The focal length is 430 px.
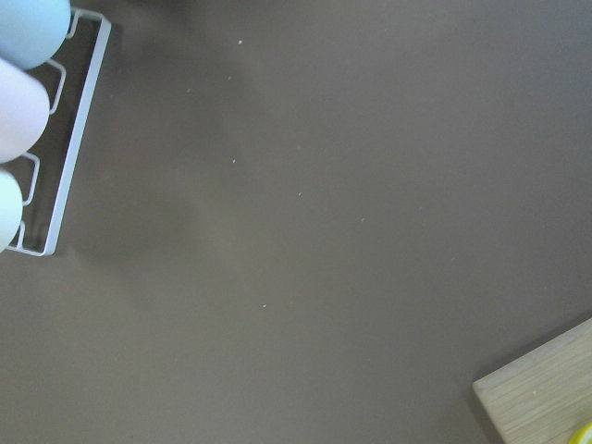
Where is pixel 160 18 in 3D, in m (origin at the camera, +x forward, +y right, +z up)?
(0.392, -0.124, 0.188)

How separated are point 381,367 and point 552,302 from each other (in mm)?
156

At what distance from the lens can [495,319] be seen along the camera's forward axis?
369mm

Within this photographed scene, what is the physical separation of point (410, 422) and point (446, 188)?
8.04 inches

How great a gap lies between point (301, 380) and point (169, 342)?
0.12 m

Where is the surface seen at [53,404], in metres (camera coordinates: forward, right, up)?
(0.385, -0.219, -0.162)

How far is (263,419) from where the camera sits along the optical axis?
0.38 meters

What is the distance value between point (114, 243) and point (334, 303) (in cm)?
20.4

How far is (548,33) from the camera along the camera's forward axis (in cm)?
37.5

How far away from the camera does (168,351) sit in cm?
38.2

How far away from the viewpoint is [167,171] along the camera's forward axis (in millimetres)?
387

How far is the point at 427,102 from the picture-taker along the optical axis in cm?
37.8

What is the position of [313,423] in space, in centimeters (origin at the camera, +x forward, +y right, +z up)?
(37.3, 1.4, -17.2)

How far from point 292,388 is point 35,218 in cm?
27.7

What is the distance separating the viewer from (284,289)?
1.242ft

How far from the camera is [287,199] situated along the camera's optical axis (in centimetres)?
38.1

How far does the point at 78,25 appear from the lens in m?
0.39

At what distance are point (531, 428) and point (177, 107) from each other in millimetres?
407
